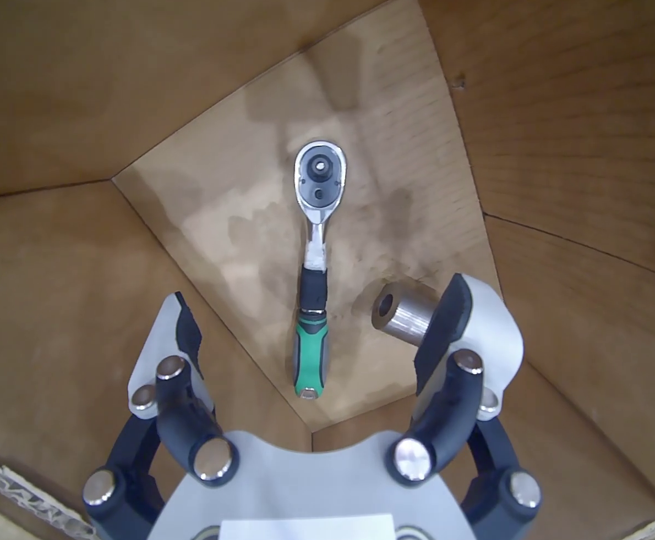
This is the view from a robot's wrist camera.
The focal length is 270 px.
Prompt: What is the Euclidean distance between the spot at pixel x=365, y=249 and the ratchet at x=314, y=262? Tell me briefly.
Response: About 4cm, straight-line.

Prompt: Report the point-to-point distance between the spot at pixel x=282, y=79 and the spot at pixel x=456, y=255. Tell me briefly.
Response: Close to 19cm.

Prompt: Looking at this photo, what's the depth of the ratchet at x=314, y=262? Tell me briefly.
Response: Approximately 20cm.

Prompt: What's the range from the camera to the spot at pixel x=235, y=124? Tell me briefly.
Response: About 18cm.

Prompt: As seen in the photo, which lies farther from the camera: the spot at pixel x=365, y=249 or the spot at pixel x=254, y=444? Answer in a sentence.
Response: I think the spot at pixel x=365, y=249.

